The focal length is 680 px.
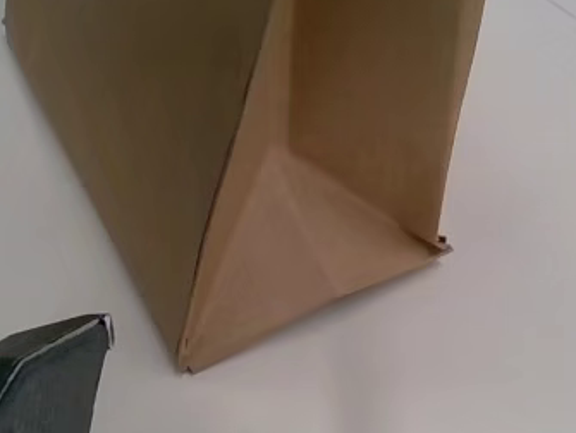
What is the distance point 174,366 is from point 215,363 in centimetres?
1.2

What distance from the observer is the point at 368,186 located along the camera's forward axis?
0.765 feet

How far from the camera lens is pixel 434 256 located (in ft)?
0.747

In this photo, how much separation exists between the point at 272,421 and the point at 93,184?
0.105 meters

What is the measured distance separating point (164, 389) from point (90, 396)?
0.335 ft

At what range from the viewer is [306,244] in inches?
8.81

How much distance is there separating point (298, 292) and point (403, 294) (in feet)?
0.120

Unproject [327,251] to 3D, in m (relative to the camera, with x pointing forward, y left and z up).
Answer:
(0.223, -0.013, -0.012)

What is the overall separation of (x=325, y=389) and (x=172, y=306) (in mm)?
50

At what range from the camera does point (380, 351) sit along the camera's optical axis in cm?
20.6

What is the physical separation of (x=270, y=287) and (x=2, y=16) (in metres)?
0.225

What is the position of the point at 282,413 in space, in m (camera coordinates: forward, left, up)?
(0.188, 0.001, -0.055)

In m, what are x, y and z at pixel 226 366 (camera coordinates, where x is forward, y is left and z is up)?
(0.198, 0.018, -0.044)

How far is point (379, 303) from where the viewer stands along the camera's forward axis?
8.66 inches

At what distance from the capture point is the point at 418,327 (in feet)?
0.700

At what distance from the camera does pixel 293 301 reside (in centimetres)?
21.0

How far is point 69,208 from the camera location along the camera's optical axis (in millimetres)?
246

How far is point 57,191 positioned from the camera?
0.831 feet
